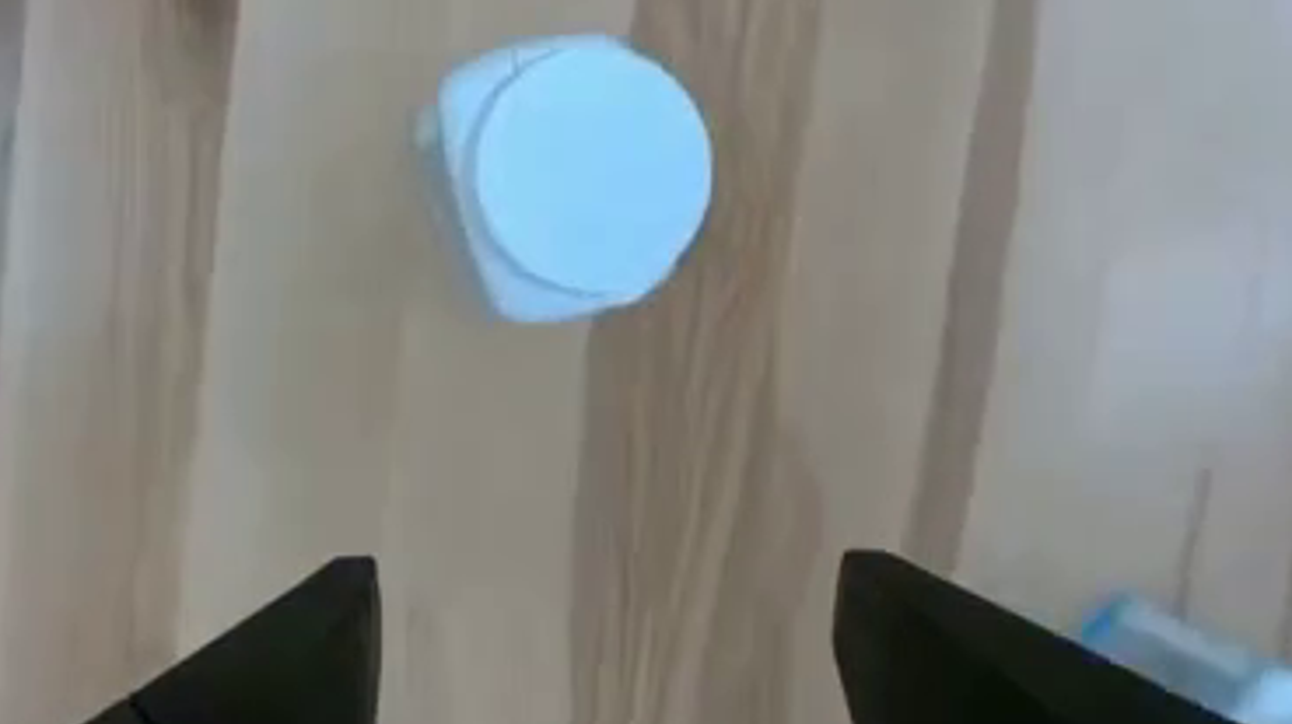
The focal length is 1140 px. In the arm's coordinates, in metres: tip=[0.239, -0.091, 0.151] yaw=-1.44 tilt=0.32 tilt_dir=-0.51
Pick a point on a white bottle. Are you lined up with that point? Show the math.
White bottle: pixel (1206, 666)
Where the gripper would land: (417, 429)
Offset right in the image ≈ 0.183 m
Offset up in the image ≈ -0.057 m
Image right, in the arm's axes = (cos(yaw), sin(yaw)) = (cos(-1.44), sin(-1.44)) = (0.130, -0.991)
Image up, in the arm's axes = (-sin(yaw), cos(yaw)) = (0.991, 0.130)
Move = offset right × image right + offset up × image up = 0.183 × (0.130, -0.991) + (-0.057) × (0.991, 0.130) = (-0.033, -0.189) m
Goal = tip + move = (0.239, -0.091) + (-0.033, -0.189) = (0.206, -0.280) m
Distance to move = √((-0.033)² + (-0.189)²) = 0.192 m
Lined up (within 0.02 m)? 0.192 ≥ 0.02, so no
